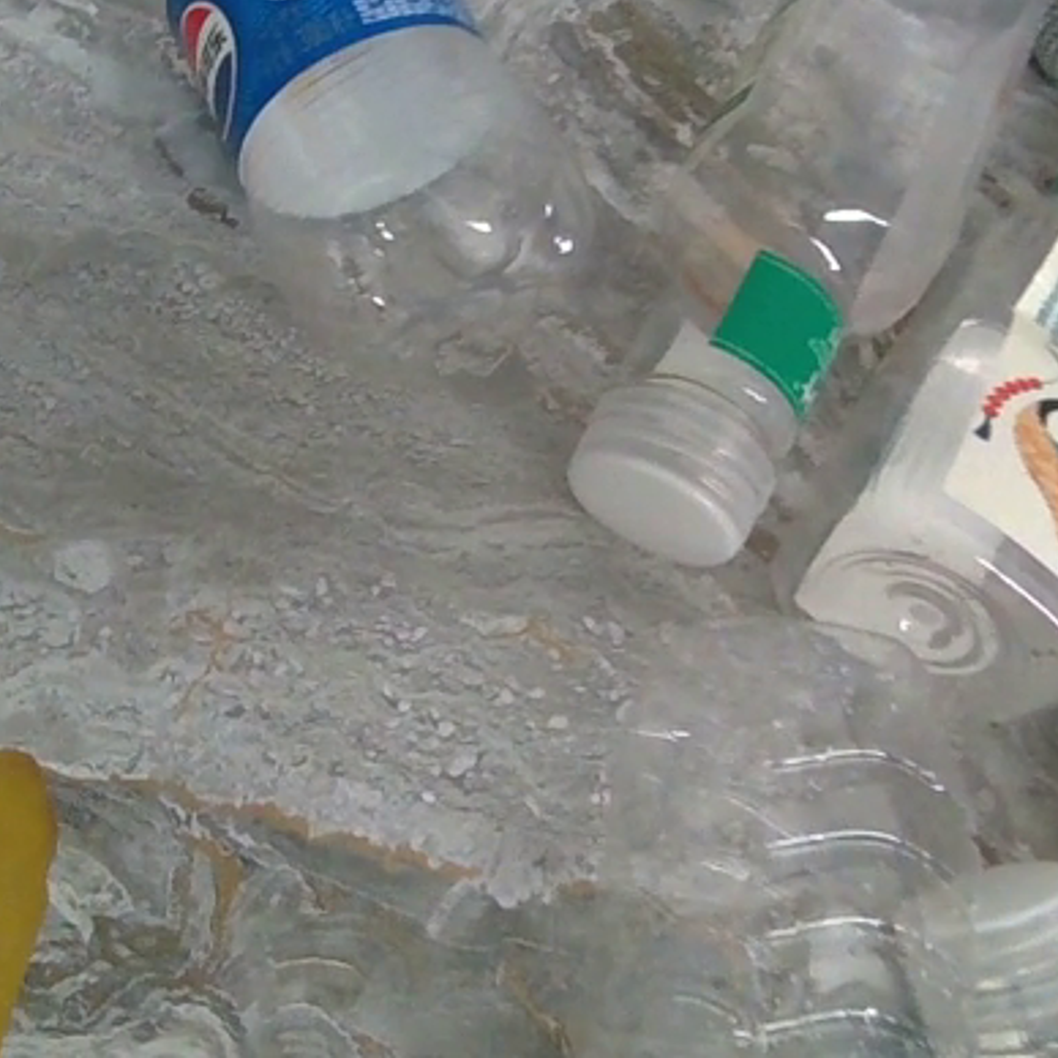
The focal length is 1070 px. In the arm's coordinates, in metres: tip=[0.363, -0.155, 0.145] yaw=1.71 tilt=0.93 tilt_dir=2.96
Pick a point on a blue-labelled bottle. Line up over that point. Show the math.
Blue-labelled bottle: pixel (334, 36)
Spot straight below the gripper: (311, 844)
Gap right in the image ~ -0.021 m (as if seen from straight overhead; perspective puts the point's pixel right of the landing spot)
Gap up in the image ~ 0.133 m
Image right, in the arm's axes = (cos(yaw), sin(yaw)) = (cos(1.71), sin(1.71)) = (-0.139, 0.990)
Image up, in the arm's axes = (-sin(yaw), cos(yaw)) = (-0.990, -0.139)
Move = gap right * image right + gap up * image up = -0.021 * (-0.139, 0.990) + 0.133 * (-0.990, -0.139) = (-0.129, -0.039) m
Target = tip + move = (0.363, -0.155) + (-0.129, -0.039) = (0.234, -0.194) m
Distance to move = sqrt((-0.129)**2 + (-0.039)**2) = 0.135 m
Lined up to begin with (within 0.02 m)? 0.135 >= 0.02, so no
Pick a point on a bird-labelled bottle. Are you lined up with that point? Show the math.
Bird-labelled bottle: pixel (1040, 418)
Spot straight below the gripper: (311, 844)
Gap right in the image ~ 0.131 m
Gap up in the image ~ 0.083 m
Image right, in the arm's axes = (cos(yaw), sin(yaw)) = (cos(1.71), sin(1.71)) = (-0.139, 0.990)
Image up, in the arm's axes = (-sin(yaw), cos(yaw)) = (-0.990, -0.139)
Move = gap right * image right + gap up * image up = 0.131 * (-0.139, 0.990) + 0.083 * (-0.990, -0.139) = (-0.100, 0.118) m
Target = tip + move = (0.363, -0.155) + (-0.100, 0.118) = (0.263, -0.037) m
Distance to move = sqrt((-0.100)**2 + 0.118**2) = 0.155 m
Lined up (within 0.02 m)? 0.155 >= 0.02, so no
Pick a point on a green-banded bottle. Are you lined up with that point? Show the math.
Green-banded bottle: pixel (794, 271)
Spot straight below the gripper: (311, 844)
Gap right in the image ~ 0.080 m
Gap up in the image ~ 0.113 m
Image right, in the arm's axes = (cos(yaw), sin(yaw)) = (cos(1.71), sin(1.71)) = (-0.139, 0.990)
Image up, in the arm's axes = (-sin(yaw), cos(yaw)) = (-0.990, -0.139)
Move = gap right * image right + gap up * image up = 0.080 * (-0.139, 0.990) + 0.113 * (-0.990, -0.139) = (-0.123, 0.063) m
Target = tip + move = (0.363, -0.155) + (-0.123, 0.063) = (0.240, -0.092) m
Distance to move = sqrt((-0.123)**2 + 0.063**2) = 0.138 m
Lined up (within 0.02 m)? 0.138 >= 0.02, so no
